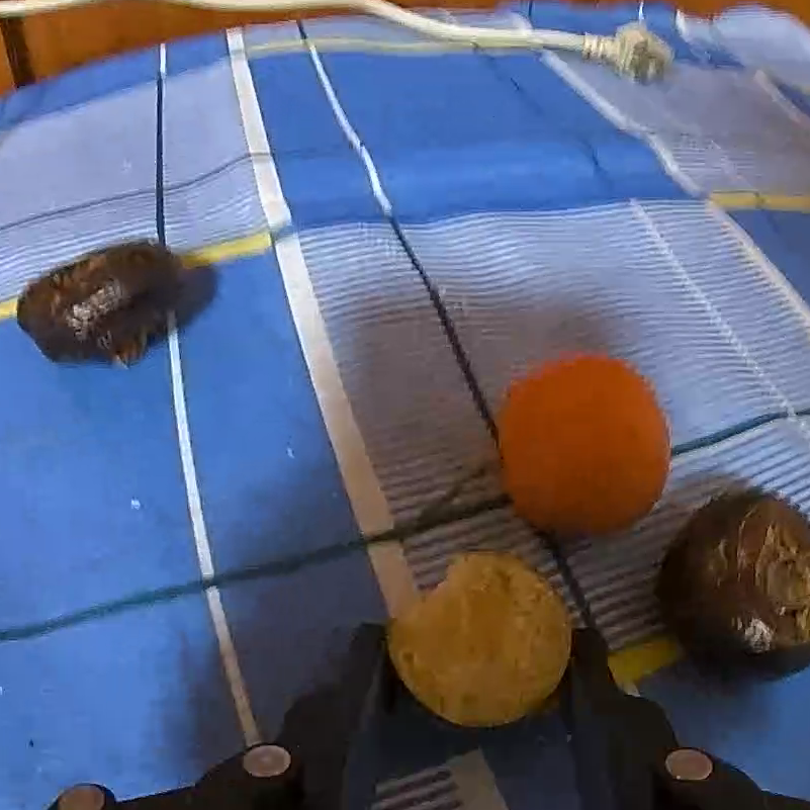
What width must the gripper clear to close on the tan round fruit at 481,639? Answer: I'd say 3.2 centimetres.
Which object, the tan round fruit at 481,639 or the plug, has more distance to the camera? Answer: The plug is further away.
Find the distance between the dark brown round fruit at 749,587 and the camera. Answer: 12.1 centimetres.
